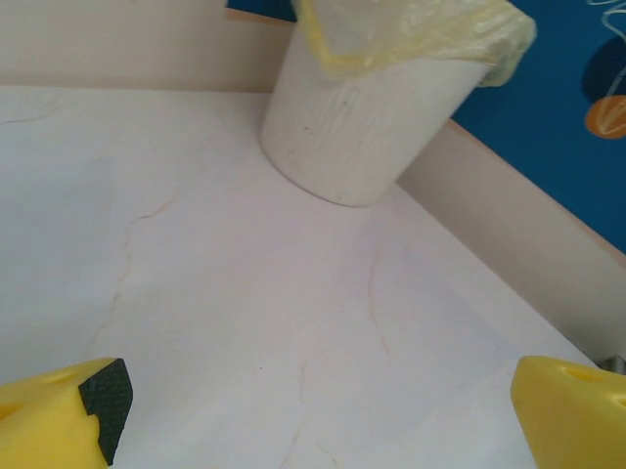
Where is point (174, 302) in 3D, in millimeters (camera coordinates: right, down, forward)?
(-118, 58, 326)

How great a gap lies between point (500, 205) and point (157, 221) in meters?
0.547

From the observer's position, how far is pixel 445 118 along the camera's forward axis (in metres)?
0.497

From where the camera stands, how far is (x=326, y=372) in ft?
1.121

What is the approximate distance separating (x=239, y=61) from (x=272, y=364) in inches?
20.14

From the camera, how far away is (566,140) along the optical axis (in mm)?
573

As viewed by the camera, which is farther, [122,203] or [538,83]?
[538,83]

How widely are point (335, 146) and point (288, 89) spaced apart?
98 millimetres

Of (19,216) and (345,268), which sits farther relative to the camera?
(345,268)

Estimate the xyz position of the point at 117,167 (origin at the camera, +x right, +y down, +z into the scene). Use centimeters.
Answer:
(-20.9, -7.1, 40.9)

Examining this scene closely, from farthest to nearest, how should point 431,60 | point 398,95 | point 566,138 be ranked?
1. point 566,138
2. point 398,95
3. point 431,60

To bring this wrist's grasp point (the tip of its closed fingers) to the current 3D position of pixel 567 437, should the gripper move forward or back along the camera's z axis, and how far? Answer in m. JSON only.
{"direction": "back", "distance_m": 0.020}

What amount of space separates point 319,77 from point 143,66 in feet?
0.845

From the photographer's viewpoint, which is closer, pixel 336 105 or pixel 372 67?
pixel 372 67

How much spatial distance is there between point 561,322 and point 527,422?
0.674m

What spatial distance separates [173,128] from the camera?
19.80 inches

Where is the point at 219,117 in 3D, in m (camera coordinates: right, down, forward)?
(-0.141, -0.175, 0.576)

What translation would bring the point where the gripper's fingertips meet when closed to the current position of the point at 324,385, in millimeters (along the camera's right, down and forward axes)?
(8, 96, 238)

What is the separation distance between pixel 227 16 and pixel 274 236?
356 millimetres

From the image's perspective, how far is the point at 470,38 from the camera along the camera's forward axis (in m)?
0.393

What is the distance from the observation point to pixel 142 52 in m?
0.511

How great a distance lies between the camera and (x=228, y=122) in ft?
1.889

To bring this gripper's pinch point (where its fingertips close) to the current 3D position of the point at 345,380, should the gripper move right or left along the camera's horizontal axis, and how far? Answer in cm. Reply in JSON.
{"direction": "right", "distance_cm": 2.7}

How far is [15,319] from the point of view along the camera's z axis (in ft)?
0.860

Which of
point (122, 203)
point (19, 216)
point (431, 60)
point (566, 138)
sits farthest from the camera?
point (566, 138)

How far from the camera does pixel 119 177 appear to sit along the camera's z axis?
1.312ft

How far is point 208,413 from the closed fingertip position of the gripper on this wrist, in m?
0.218
